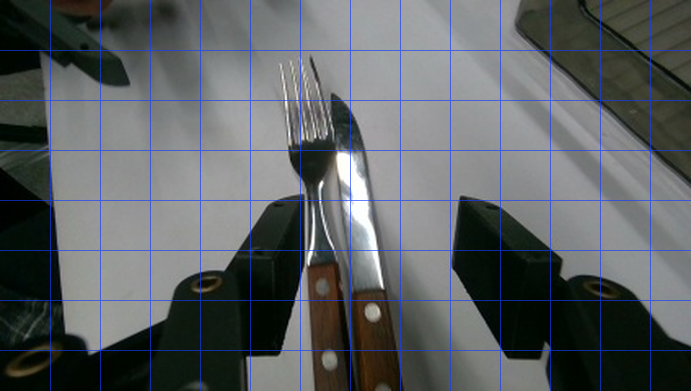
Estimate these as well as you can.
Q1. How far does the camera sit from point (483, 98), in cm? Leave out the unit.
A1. 17.7

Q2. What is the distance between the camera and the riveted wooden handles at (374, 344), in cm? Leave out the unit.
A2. 12.8

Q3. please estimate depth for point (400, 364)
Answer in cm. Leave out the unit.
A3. 13.1

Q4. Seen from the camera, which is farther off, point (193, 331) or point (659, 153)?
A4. point (659, 153)

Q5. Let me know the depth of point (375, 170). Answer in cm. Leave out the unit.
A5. 17.0

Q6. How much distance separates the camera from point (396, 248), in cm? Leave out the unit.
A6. 15.2

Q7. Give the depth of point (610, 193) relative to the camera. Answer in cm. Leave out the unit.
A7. 14.6

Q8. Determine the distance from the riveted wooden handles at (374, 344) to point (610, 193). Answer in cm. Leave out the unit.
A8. 11.6

